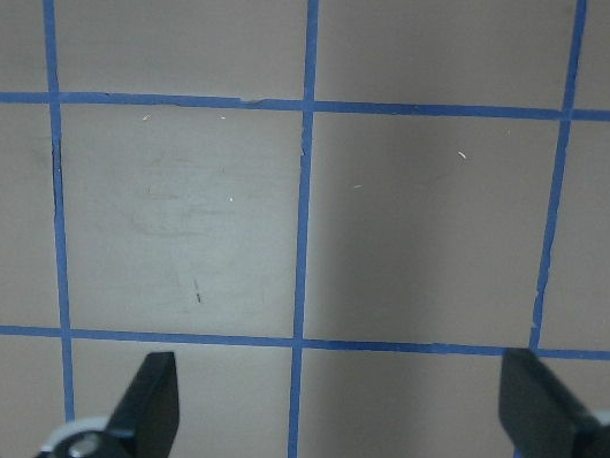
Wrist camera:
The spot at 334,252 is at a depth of 21.0 inches.
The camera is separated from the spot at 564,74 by 19.4 inches.
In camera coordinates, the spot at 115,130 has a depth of 20.1 inches.
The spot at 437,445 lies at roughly 22.7 inches from the camera.
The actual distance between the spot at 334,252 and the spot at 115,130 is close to 9.5 inches.
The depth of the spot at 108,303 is 21.5 inches.
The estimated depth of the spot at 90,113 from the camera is 19.9 inches.
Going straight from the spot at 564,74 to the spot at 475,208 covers 5.7 inches.
